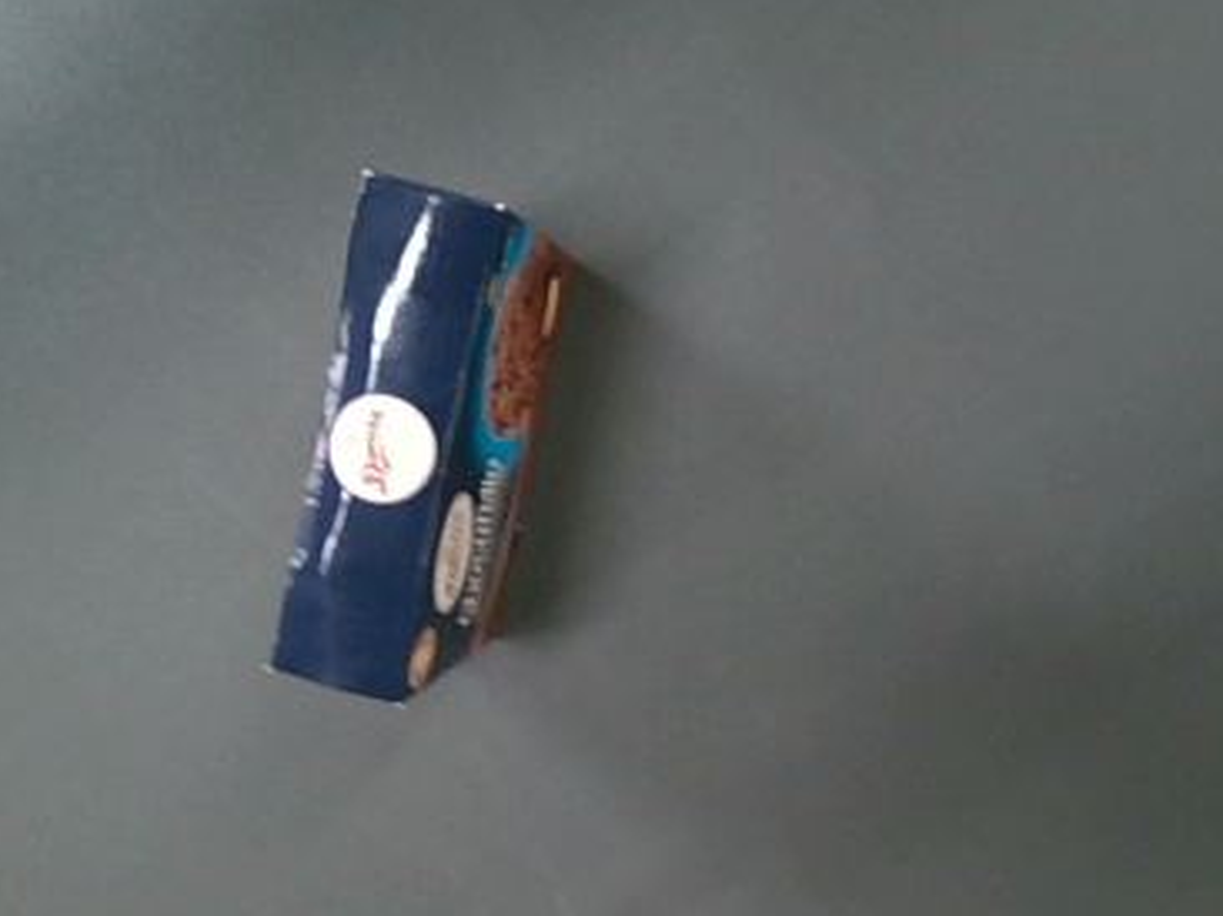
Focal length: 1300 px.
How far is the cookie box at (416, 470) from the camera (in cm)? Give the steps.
Actual span ≈ 15.0 cm
Opposite edges: (371, 692), (472, 201)
Span in pixels = √((472 − 371)² + (692 − 201)²) = 501 px
Depth = focal length × actual span ÷ span in pixels = 1300 × 15.0 ÷ 501 = 38.9 cm
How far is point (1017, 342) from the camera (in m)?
0.496
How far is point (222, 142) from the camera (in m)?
0.496
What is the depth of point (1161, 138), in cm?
48.5
